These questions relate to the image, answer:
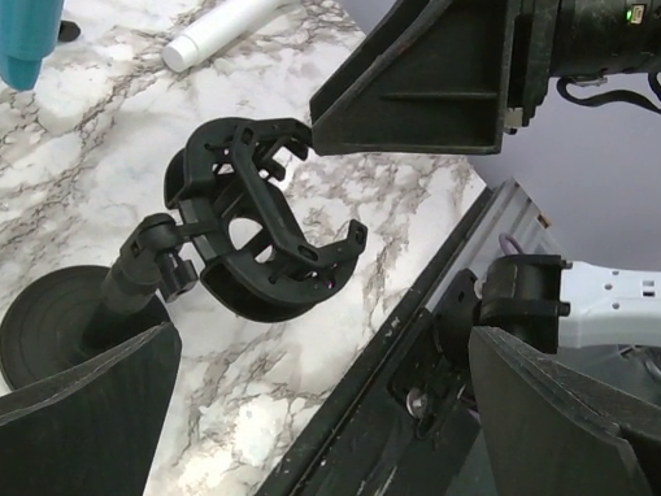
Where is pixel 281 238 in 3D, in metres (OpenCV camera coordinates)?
(-0.022, -0.004, 0.230)

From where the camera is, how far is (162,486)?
346 mm

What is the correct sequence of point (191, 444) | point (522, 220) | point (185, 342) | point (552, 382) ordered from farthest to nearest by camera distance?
1. point (522, 220)
2. point (185, 342)
3. point (191, 444)
4. point (552, 382)

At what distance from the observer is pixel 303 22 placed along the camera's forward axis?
2.046 feet

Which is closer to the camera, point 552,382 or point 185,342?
point 552,382

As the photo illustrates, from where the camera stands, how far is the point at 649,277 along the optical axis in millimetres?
401

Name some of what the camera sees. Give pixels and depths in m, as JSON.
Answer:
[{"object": "white tube", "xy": [235, 11], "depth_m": 0.530}]

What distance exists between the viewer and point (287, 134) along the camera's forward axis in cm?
26.7

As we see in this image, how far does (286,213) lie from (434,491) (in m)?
0.348

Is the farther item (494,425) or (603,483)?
(494,425)

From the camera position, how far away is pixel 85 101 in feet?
1.412

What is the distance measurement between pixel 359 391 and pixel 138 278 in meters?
0.277

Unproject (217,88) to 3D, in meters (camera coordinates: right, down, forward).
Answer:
(-0.111, -0.156, 0.512)

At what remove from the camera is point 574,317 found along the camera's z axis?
402 millimetres

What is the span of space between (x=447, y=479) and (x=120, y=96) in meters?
0.459

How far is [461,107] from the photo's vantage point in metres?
0.217

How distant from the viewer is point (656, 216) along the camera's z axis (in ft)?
2.131

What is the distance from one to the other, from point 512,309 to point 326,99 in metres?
0.251
